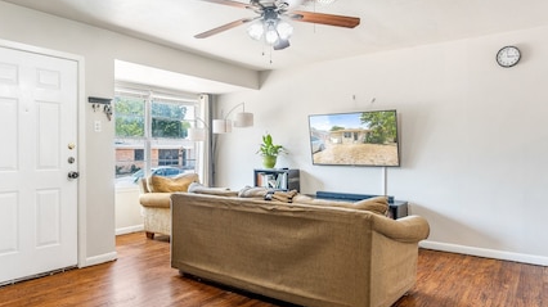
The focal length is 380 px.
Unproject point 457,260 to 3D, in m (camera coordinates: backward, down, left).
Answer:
(-4.13, 1.18, -2.02)

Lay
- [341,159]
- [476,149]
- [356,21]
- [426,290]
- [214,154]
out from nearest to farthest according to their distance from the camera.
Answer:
[356,21] → [426,290] → [476,149] → [341,159] → [214,154]

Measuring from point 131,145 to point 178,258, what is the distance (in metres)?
2.73

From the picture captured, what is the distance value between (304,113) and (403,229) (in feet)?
10.6

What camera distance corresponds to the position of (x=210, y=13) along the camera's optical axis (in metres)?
3.49

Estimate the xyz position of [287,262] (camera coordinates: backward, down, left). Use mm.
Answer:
(-2801, 820, -101)

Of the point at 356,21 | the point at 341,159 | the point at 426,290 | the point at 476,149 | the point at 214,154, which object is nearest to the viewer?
the point at 356,21

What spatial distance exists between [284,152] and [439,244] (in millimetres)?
2540

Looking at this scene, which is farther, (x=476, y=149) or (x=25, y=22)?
(x=476, y=149)

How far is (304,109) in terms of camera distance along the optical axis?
5666mm

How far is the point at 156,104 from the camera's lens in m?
6.03

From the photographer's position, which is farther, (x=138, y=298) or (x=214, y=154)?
(x=214, y=154)

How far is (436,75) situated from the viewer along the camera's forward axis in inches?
179

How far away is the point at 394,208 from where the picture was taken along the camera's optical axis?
4.41m

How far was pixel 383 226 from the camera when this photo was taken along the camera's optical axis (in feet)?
8.20

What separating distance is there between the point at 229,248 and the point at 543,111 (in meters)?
3.50

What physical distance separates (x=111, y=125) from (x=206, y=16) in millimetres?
1605

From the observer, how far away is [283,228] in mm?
2812

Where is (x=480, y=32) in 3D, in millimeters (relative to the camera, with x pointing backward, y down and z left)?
(-4114, -1317, -2251)

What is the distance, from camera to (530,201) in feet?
13.1

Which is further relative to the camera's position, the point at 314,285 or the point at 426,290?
the point at 426,290

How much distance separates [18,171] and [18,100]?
0.64 meters

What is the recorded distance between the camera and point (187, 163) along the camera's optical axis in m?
6.55
